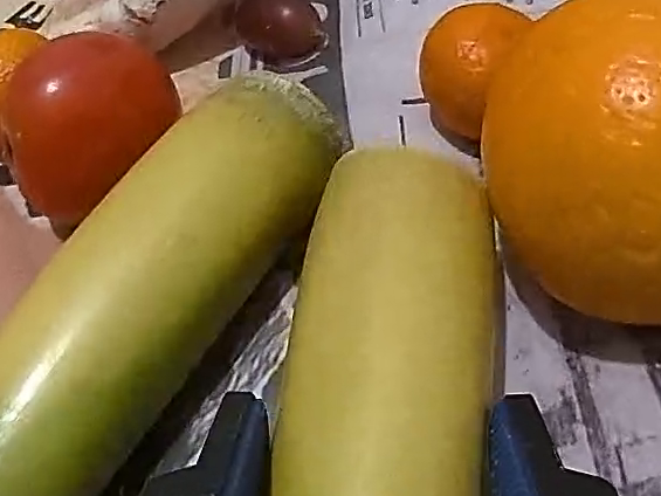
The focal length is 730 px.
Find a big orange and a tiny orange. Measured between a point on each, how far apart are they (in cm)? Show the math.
Big orange: at (637, 129), depth ≈ 11.3 cm
Tiny orange: at (467, 39), depth ≈ 16.2 cm
Offset in the image plane ≈ 3.6 cm
Depth offset = 16.2 - 11.3 = 4.9 cm
Distance = √(offset in the image plane² + depth offset²) = √(3.6² + 4.9²) = 6.1 cm
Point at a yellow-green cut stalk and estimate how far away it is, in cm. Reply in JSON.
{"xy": [130, 303], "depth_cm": 12.9}
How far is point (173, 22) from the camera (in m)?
0.198
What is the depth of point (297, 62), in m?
0.201
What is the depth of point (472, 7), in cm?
16.8
